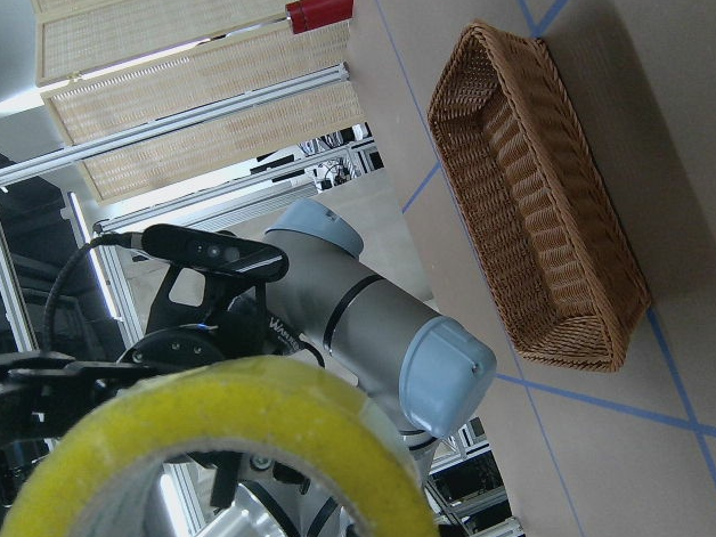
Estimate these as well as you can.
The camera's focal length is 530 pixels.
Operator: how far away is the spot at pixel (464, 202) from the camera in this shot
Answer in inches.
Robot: 26.9 in.
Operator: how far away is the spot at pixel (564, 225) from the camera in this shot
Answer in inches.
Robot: 17.8 in.
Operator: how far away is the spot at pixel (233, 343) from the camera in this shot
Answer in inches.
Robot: 12.7 in.
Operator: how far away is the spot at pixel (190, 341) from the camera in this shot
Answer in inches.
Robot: 11.7 in.
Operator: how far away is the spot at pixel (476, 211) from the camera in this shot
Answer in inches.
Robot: 26.7 in.
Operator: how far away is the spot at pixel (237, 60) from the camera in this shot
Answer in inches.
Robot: 65.9 in.
